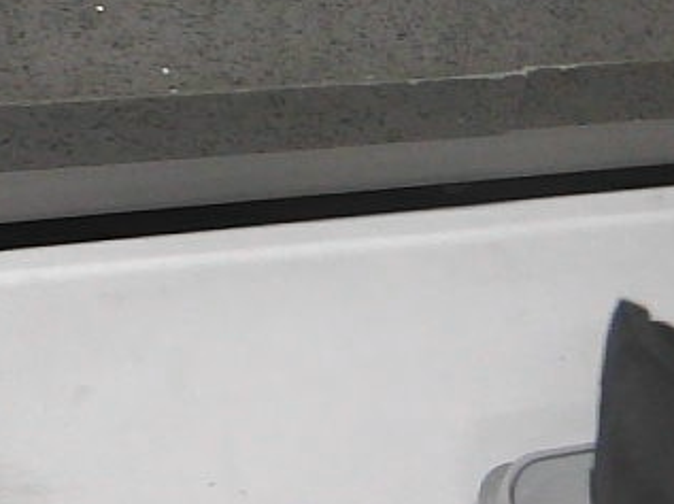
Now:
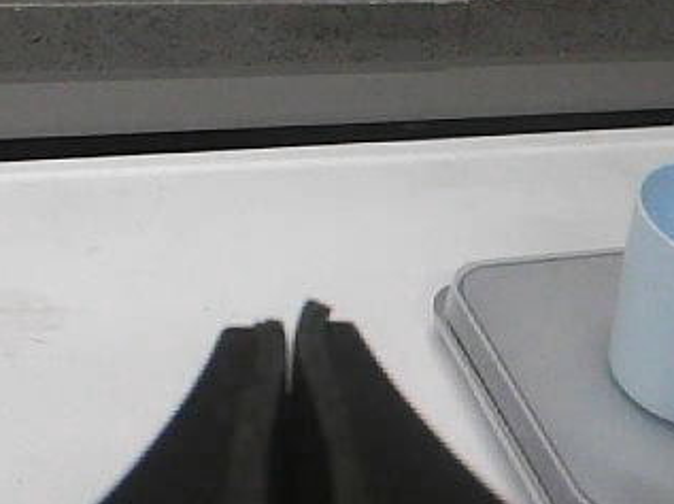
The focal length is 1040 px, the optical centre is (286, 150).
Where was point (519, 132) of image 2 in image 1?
[576, 188]
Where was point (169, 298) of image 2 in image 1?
[166, 469]
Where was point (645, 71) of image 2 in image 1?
out of view
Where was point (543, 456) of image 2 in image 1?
out of view
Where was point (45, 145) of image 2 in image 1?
[25, 231]
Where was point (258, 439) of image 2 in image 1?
on the gripper
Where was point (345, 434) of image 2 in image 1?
on the gripper
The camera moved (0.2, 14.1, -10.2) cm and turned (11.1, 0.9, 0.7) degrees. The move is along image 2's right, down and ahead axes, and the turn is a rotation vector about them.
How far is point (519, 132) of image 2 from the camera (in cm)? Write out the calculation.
Match in image 1: (576, 188)
Lens distortion: small
Without the rotation = (576, 188) rotated by (-11.1, -0.9, -0.7) degrees = (567, 390)
Shift in y = 390 − 132 = 258 px
Pixels from centre = 390 − 150 = 240 px
Depth = (focal length × move down − pixels from centre × move ahead) / shift = (1040 × 14.1 − 240 × (-10.2)) / 258 = (14664 − (-2448)) / 258 = 17112 / 258 = 66.3 cm
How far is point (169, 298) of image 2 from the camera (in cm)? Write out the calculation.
Match in image 1: (166, 469)
Lens distortion: small
Without the rotation = (166, 469) rotated by (-11.1, -0.9, -0.7) degrees = (144, 709)
Shift in y = 709 − 298 = 411 px
Pixels from centre = 709 − 150 = 559 px
Depth = (focal length × move down − pixels from centre × move ahead) / shift = (1040 × 14.1 − 559 × (-10.2)) / 411 = (14664 − (-5701.8)) / 411 = 20365.8 / 411 = 49.6 cm
